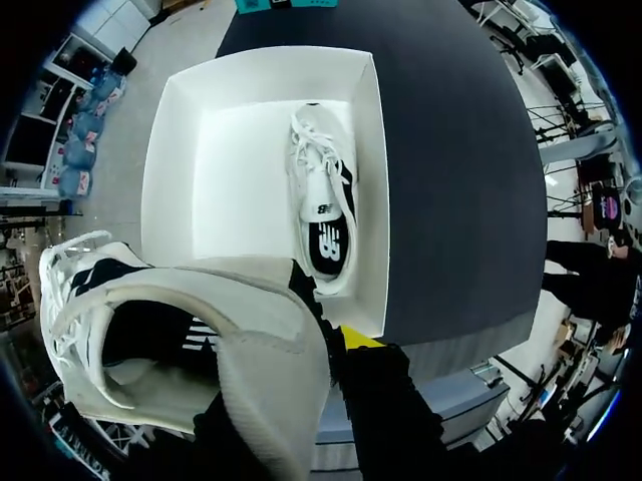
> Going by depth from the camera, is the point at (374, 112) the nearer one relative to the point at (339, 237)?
Yes
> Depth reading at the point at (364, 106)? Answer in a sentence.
The point at (364, 106) sits about 26.1cm away.
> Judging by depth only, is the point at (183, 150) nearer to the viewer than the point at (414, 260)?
Yes
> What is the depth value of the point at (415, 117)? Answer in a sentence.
The depth is 34.0cm.
